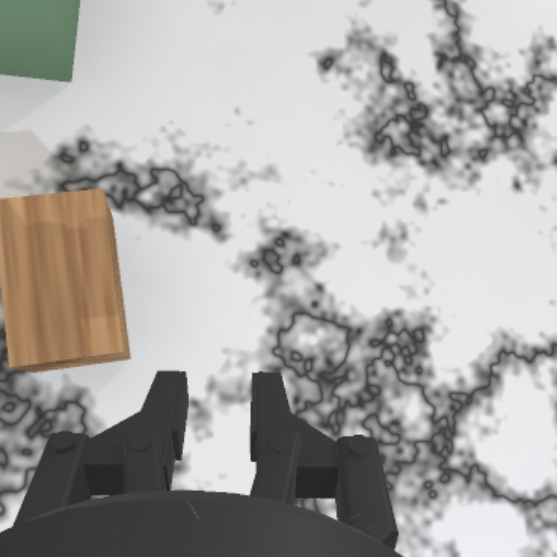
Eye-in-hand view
Question: The surface at (178, 0) is how far from the camera?
A: 8.7 centimeters
B: 24.9 centimeters
C: 14.7 centimeters
D: 42.3 centimeters
Answer: B

Question: The block at (61, 281) is how far from the camera?
A: 19.0 centimeters
B: 12.1 centimeters
C: 7.7 centimeters
D: 4.9 centimeters
Answer: A

Question: The surface at (545, 320) is how far from the camera?
A: 100.8 centimeters
B: 50.1 centimeters
C: 202.9 centimeters
D: 24.9 centimeters
Answer: D

